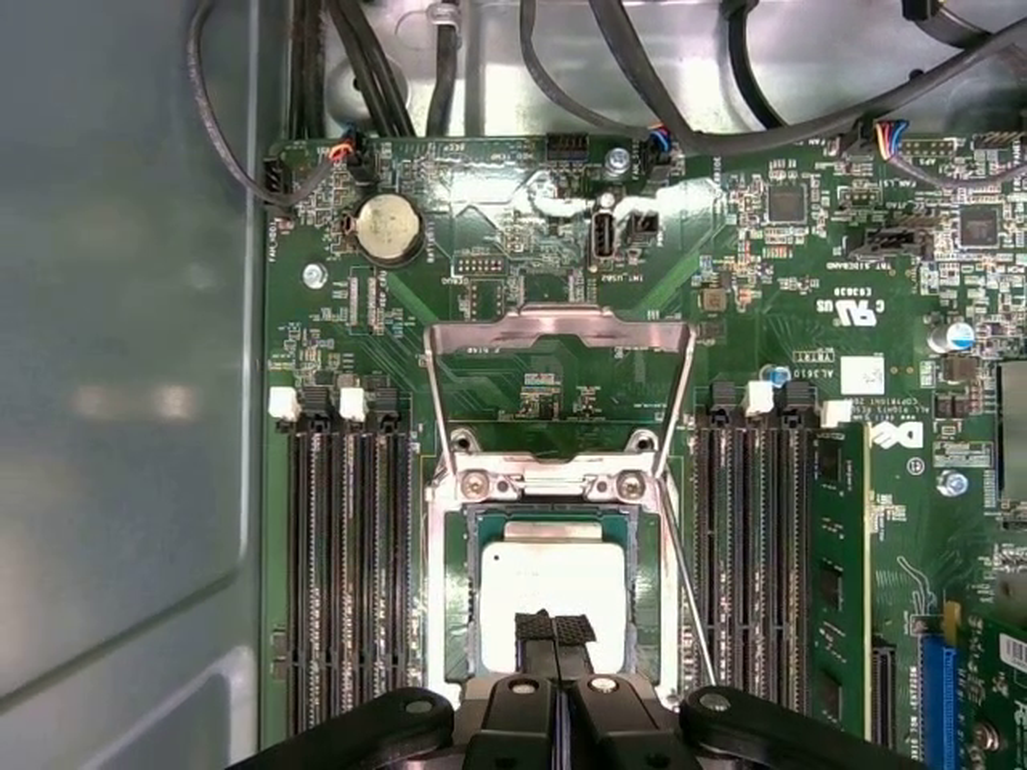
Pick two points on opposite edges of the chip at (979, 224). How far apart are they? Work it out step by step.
Physical span ≈ 1.2 cm
Endpoints: (979, 206), (979, 246)
Apparent span = 246 − 206 = 40 px
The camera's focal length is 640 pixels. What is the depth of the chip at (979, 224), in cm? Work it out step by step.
Depth = focal length × physical span ÷ apparent span = 640 × 1.2 ÷ 40 = 19.2 cm
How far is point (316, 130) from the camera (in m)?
0.214
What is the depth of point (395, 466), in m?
0.194
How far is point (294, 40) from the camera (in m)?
0.214
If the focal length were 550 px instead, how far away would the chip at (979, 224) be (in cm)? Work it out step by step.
Depth = focal length × physical span ÷ apparent span = 550 × 1.2 ÷ 40 = 16.5 cm
